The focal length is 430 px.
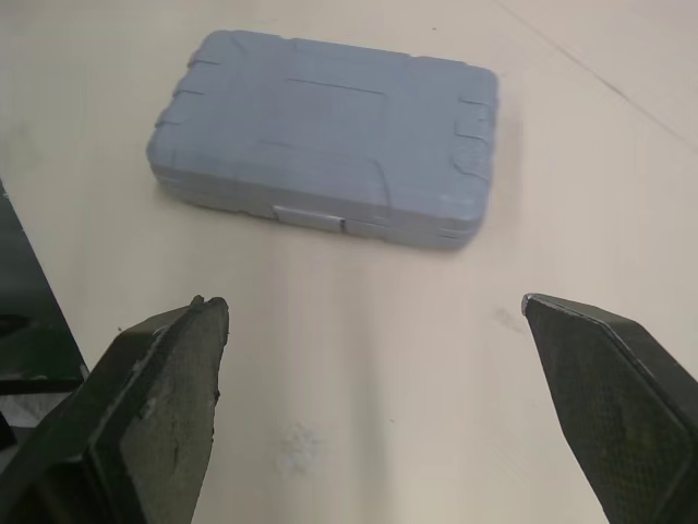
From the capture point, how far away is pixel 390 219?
23.3 cm

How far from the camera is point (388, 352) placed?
23.4cm

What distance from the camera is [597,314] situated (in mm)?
76

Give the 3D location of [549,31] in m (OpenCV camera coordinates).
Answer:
(0.165, -0.191, 0.350)

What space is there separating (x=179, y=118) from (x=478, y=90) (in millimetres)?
173

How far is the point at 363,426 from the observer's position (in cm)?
21.8

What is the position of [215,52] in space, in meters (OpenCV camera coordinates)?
(-0.082, -0.129, 0.263)

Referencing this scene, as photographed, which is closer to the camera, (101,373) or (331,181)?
(101,373)

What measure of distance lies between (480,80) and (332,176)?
111mm

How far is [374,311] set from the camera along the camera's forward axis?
242 mm

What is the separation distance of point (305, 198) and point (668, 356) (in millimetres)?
187

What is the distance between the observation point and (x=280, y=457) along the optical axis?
0.21 meters

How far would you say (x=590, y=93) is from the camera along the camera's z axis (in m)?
0.32

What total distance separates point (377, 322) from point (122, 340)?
0.18 m

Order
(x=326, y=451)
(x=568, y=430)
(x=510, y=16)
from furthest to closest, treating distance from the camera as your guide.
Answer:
(x=510, y=16)
(x=326, y=451)
(x=568, y=430)

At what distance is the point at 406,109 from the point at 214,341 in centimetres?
19.5

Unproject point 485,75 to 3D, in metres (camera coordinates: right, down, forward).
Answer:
(0.082, -0.112, 0.255)

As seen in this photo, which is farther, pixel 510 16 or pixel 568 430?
pixel 510 16

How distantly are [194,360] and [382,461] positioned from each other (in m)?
0.16

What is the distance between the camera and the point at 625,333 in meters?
0.07

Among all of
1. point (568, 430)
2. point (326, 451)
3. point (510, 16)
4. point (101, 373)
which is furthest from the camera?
point (510, 16)

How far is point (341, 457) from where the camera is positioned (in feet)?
0.69

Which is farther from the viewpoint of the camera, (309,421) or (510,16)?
(510,16)
